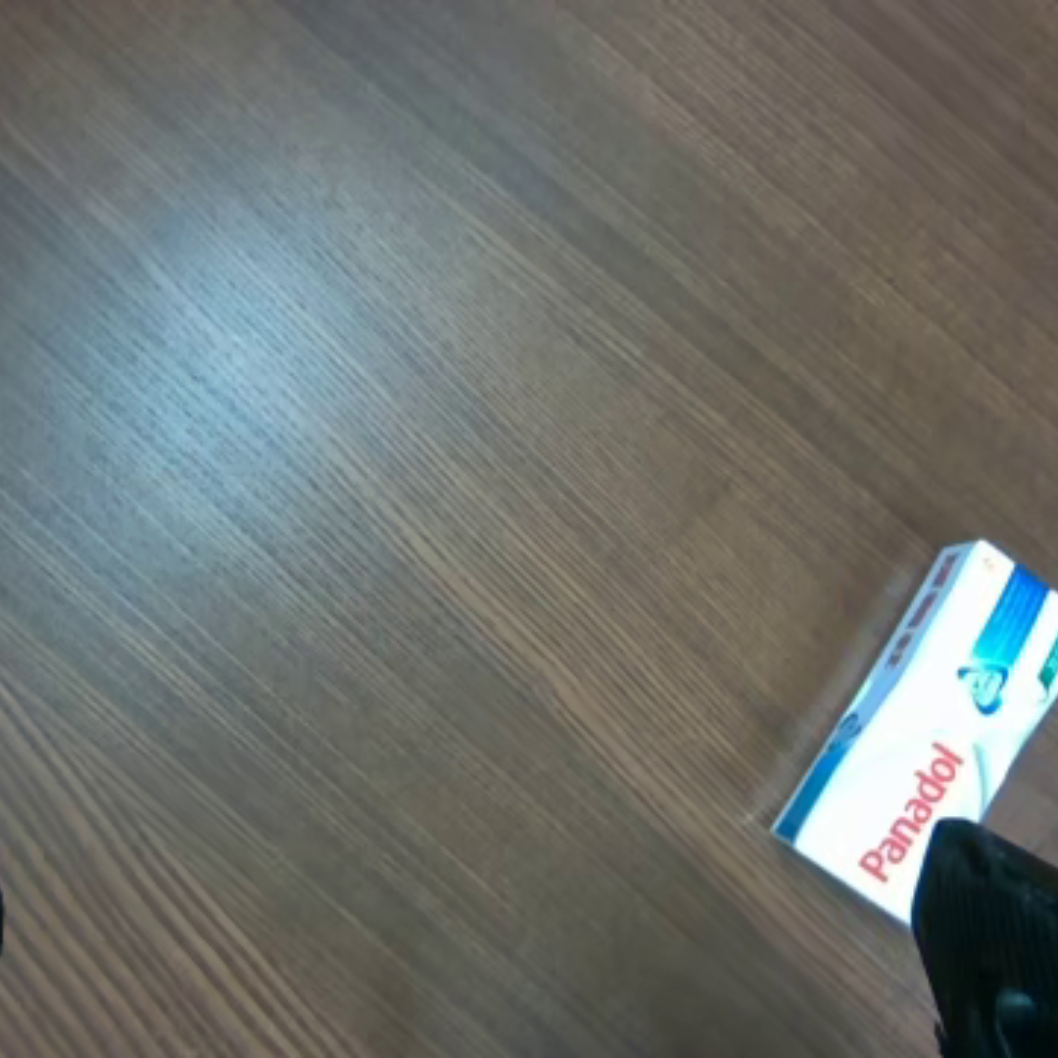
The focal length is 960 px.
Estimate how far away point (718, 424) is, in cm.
34.2
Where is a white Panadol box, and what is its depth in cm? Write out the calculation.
Position in the image: (985, 645)
Endpoints: (838, 876), (1032, 574)
Apparent span = √((1032 − 838)² + (876 − 574)²) = 359 px
Real span ≈ 11.9 cm
Distance from the camera = focal length × real span / apparent span = 960 × 11.9 / 359 = 31.8 cm
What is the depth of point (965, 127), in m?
0.37
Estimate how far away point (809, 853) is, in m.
0.30
